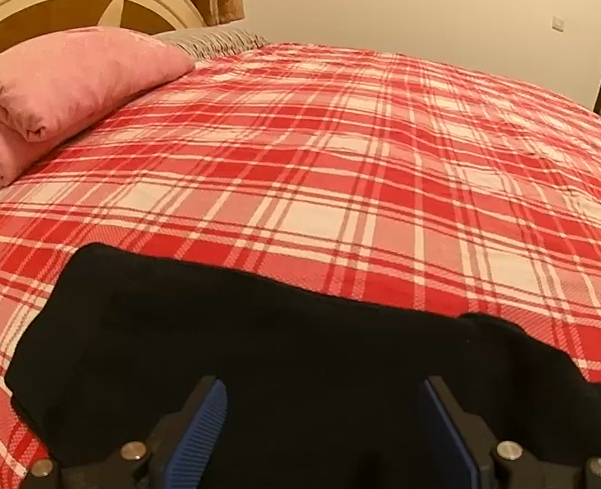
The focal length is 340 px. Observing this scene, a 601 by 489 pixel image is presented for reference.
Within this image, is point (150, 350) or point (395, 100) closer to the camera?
point (150, 350)

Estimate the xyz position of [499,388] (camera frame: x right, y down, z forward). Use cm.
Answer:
(9.1, 6.3, 12.8)

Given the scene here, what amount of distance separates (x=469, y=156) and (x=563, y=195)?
0.137m

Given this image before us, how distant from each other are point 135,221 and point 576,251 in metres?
0.407

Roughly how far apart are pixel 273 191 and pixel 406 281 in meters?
0.140

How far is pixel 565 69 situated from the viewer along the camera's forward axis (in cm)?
151.7

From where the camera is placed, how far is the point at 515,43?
1.511m

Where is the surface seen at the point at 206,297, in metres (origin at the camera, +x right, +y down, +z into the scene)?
(-0.049, 0.026, 0.170)

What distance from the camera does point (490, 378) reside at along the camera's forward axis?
0.132 m

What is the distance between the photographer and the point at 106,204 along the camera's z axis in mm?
291

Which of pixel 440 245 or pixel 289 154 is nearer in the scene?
pixel 440 245

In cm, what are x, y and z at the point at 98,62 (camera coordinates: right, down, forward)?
(-34.9, -32.9, 45.9)

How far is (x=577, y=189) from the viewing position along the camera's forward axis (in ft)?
1.184

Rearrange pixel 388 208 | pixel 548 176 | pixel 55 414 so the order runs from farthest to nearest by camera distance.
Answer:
pixel 548 176
pixel 388 208
pixel 55 414

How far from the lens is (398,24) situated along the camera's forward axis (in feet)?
4.968

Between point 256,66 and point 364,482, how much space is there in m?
0.896

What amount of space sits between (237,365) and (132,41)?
2.341ft

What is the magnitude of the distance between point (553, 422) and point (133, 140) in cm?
51.9

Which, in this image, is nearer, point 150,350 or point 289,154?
point 150,350

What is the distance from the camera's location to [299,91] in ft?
1.900

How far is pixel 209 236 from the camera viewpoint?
24.4 cm

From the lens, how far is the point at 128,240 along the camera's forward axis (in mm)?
246

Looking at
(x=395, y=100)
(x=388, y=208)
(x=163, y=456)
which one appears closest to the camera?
(x=163, y=456)
